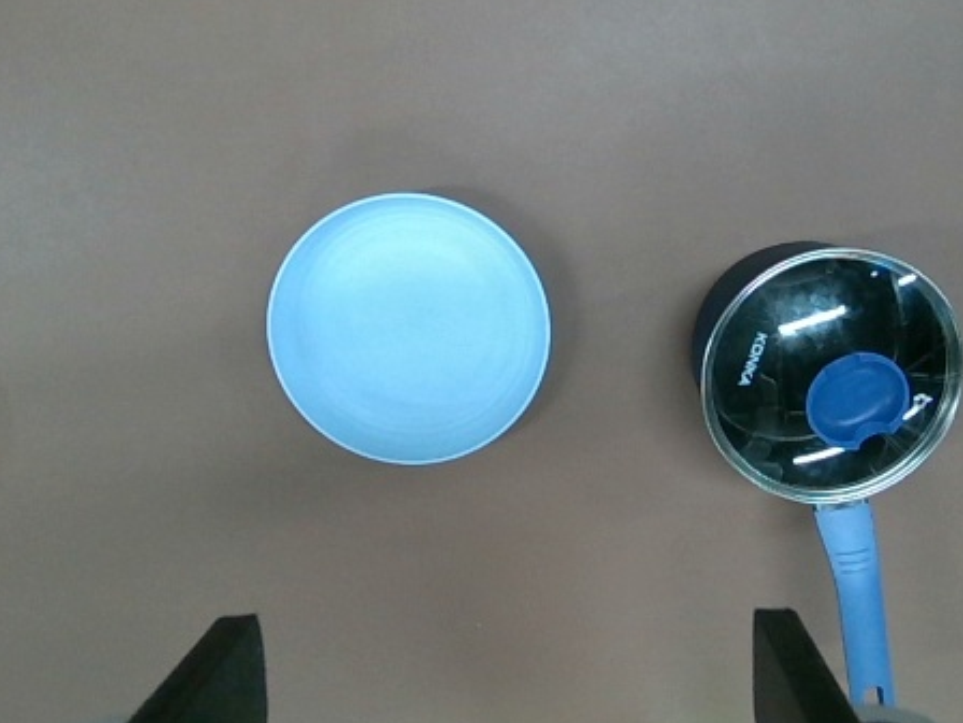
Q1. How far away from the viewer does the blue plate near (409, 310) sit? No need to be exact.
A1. 61 cm.

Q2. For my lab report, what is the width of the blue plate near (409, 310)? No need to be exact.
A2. 20 cm.

